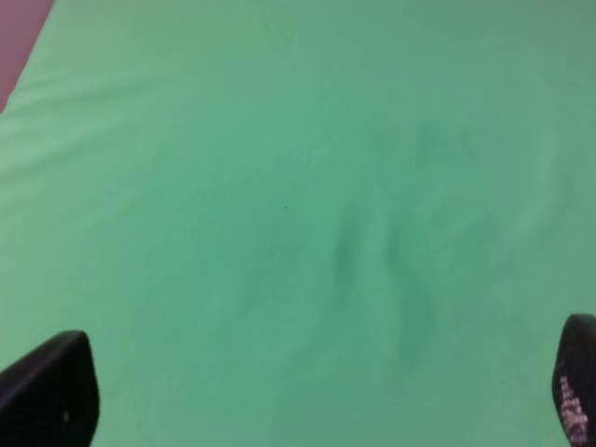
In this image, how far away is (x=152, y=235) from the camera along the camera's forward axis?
388mm

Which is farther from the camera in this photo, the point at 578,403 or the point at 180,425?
the point at 180,425

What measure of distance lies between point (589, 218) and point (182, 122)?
30.5cm

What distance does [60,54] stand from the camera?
47.4cm

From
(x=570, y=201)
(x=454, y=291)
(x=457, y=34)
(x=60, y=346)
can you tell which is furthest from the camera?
(x=457, y=34)

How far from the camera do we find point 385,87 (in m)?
0.462

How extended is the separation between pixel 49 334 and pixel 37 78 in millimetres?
221

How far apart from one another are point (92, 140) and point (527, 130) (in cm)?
33.2

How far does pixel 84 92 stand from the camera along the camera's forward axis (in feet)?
1.486

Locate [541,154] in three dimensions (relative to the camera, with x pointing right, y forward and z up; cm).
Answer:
(18.4, 43.0, 5.0)

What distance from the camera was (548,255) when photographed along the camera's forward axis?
1.263 feet

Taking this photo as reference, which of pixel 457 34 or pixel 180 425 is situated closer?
pixel 180 425

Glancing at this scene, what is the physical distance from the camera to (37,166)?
41.6cm

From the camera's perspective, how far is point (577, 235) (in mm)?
394

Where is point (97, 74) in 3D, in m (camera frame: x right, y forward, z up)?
(-0.162, 0.463, 0.118)

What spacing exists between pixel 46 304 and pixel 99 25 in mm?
257

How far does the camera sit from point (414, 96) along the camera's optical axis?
1.500 ft

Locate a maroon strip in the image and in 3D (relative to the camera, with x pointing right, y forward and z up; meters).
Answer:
(19, 38), at (-0.235, 0.484, 0.154)
